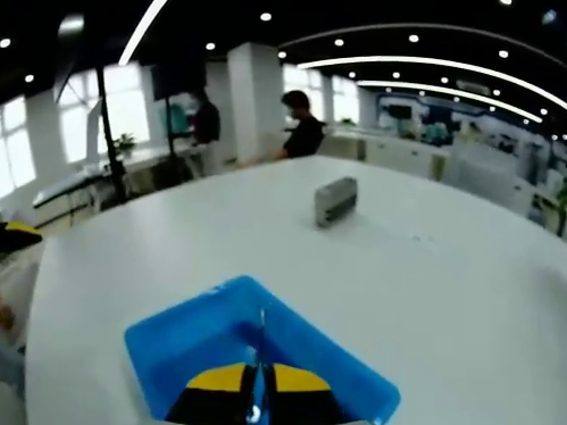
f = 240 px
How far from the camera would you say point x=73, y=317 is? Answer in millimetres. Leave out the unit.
198
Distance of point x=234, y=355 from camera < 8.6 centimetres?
no
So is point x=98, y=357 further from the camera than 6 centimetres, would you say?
yes
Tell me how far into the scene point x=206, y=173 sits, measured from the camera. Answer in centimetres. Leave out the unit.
226
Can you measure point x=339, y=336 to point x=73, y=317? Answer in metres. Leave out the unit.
0.33
